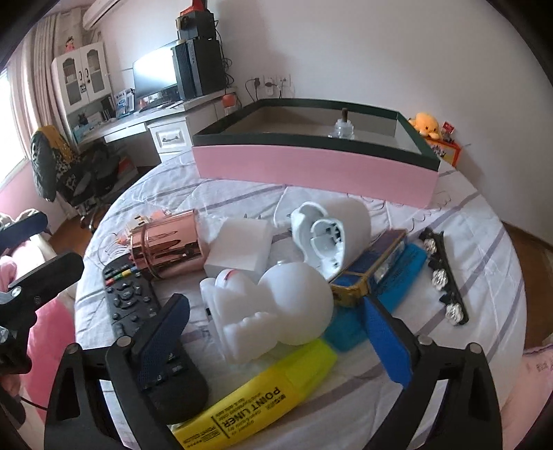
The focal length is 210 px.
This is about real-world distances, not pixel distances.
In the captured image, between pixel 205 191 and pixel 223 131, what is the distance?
0.112m

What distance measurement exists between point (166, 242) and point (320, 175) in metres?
0.155

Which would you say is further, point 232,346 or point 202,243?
point 202,243

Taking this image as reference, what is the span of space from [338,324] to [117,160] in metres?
2.014

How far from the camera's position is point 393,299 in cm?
11.3

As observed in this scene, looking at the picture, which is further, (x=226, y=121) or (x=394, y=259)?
(x=226, y=121)

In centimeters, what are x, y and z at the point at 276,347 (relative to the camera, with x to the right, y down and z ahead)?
(0.3, 6.3, 11.0)

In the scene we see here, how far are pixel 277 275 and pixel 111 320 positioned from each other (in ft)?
0.401

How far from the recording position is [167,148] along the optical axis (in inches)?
39.34

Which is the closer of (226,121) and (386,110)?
(226,121)

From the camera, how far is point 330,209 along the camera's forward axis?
120mm

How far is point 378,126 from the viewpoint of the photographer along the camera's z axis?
32.4 centimetres

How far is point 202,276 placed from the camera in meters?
0.149

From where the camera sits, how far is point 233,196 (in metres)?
0.219

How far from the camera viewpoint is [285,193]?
0.706 feet

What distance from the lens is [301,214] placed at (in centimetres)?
13.9

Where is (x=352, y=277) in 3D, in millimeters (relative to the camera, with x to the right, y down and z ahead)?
(46, 23, 116)
